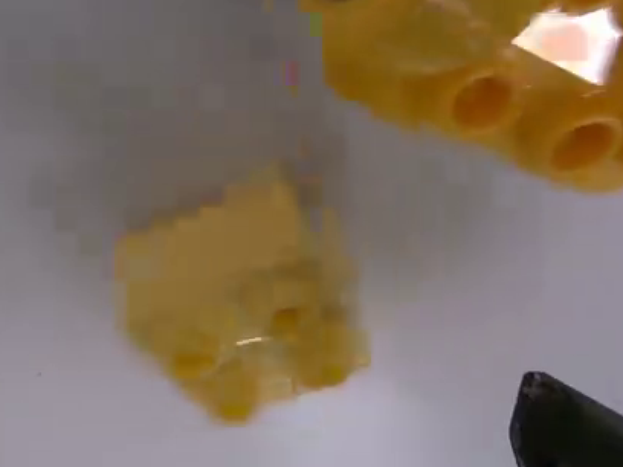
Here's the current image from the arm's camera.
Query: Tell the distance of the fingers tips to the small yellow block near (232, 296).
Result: 18 mm.
